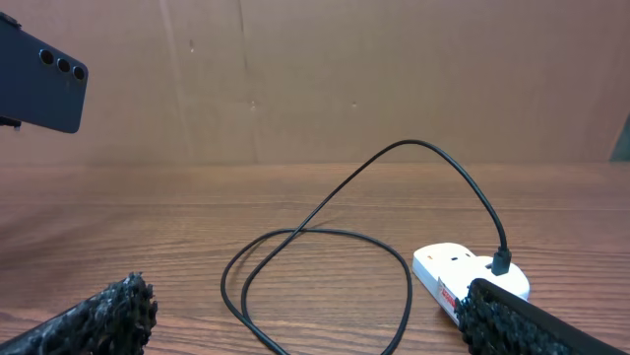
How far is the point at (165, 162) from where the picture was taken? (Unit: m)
0.678
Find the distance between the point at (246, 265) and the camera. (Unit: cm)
37.6
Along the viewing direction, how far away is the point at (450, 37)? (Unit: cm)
52.6
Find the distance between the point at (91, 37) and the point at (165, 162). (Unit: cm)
26.3
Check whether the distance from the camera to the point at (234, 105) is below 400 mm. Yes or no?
no
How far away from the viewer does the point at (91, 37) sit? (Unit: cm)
58.4
